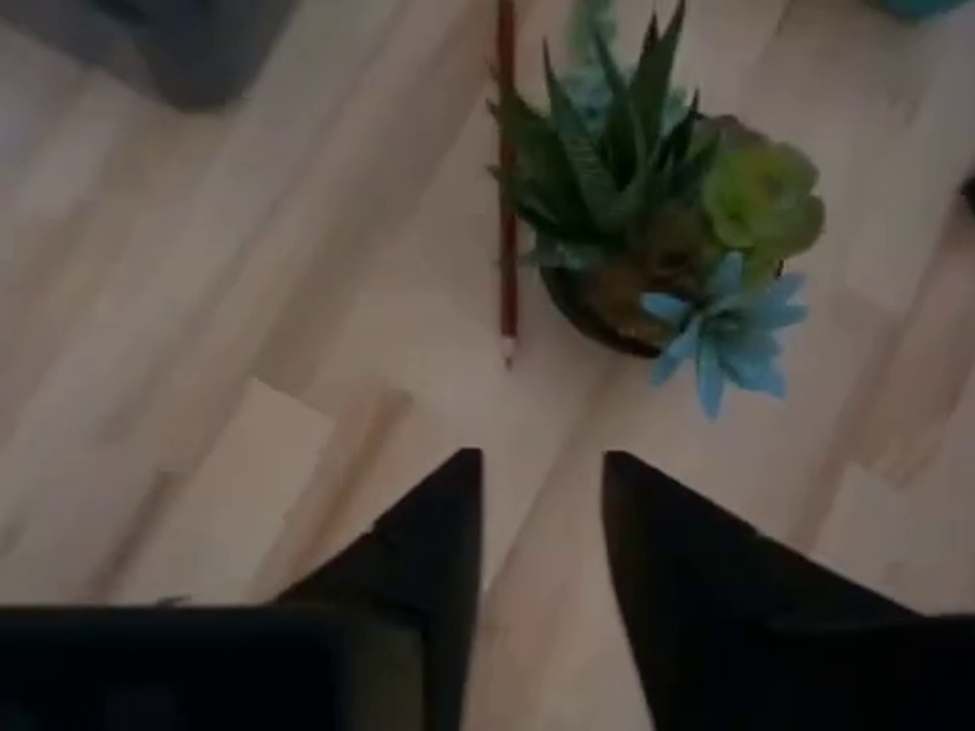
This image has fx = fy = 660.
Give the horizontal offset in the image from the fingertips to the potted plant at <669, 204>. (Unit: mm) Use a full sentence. The sideways correction needed to align the end effector with the potted plant at <669, 204> is 46 millimeters right.
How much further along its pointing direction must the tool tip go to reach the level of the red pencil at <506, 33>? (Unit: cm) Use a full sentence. The along-axis distance from the fingertips to the red pencil at <506, 33> works out to 24.7 centimeters.
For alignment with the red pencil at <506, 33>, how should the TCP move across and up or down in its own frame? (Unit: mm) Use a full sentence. In the gripper frame, pointing the fingers straight at the red pencil at <506, 33> calls for a shift of 3 millimeters left and 100 millimeters up.
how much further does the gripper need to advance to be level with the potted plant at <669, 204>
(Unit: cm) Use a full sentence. Depth-wise, along the approach, the potted plant at <669, 204> lies in front of the fingers by 11.5 centimeters.
